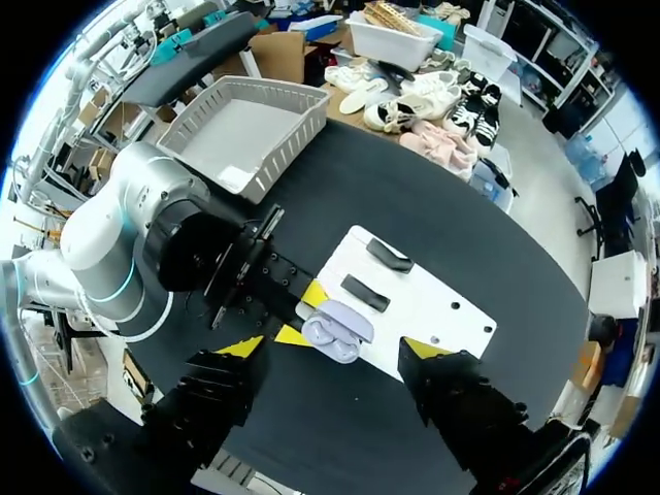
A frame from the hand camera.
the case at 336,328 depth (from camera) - 0.157 m
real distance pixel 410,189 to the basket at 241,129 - 0.388 m
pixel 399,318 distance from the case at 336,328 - 0.171 m
